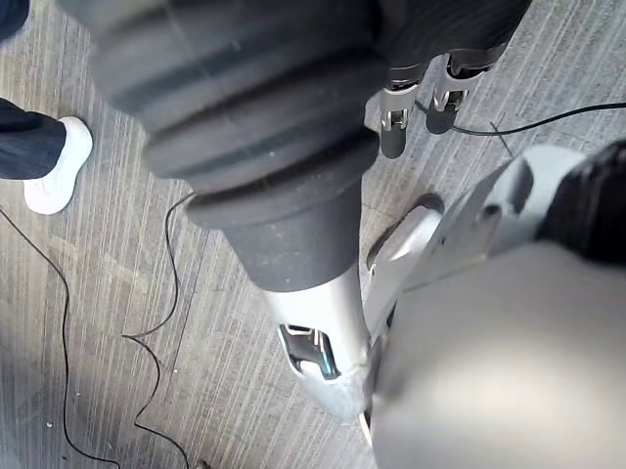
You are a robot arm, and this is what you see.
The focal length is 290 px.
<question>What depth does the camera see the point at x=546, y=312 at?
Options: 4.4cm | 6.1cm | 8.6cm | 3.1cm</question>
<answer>8.6cm</answer>
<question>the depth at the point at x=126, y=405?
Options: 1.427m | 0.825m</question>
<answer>0.825m</answer>
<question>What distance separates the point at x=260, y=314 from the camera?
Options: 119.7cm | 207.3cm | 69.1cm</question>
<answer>69.1cm</answer>
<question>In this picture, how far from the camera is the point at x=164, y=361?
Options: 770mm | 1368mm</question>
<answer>770mm</answer>
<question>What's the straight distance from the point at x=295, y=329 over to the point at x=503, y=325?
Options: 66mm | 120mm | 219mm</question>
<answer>66mm</answer>
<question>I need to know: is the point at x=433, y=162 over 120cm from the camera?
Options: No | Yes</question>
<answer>No</answer>
